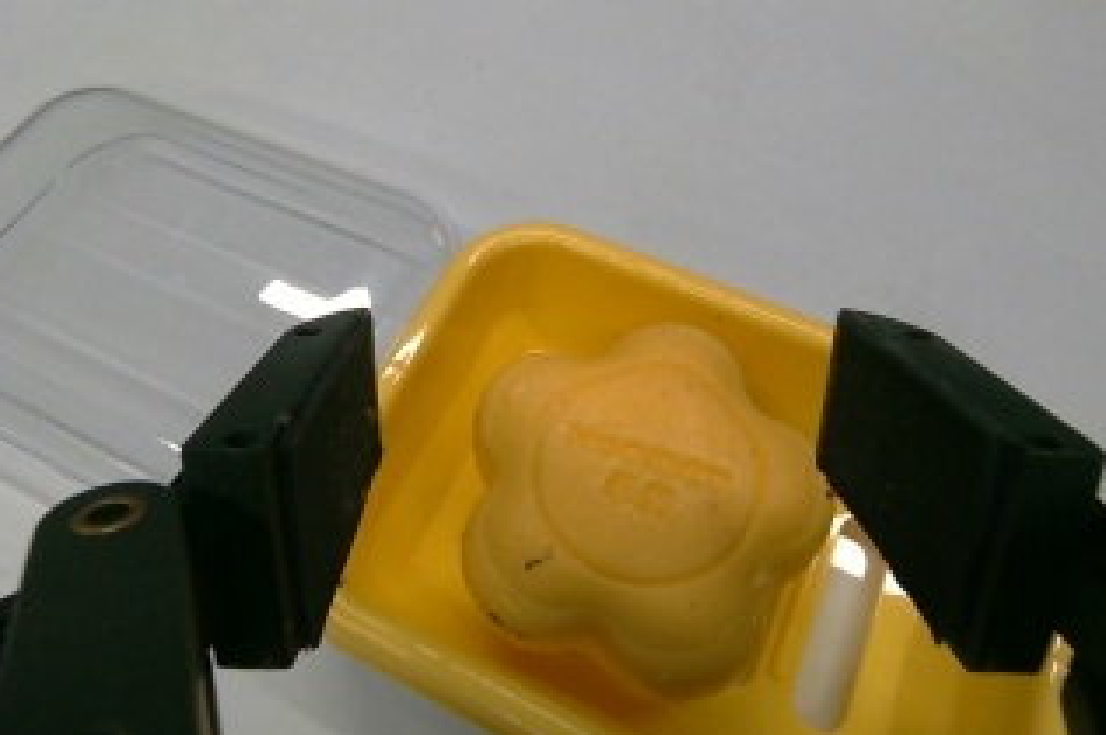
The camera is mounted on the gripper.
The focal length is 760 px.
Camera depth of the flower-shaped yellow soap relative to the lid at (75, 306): closer.
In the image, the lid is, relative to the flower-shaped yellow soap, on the left.
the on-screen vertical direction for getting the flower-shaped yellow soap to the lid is up
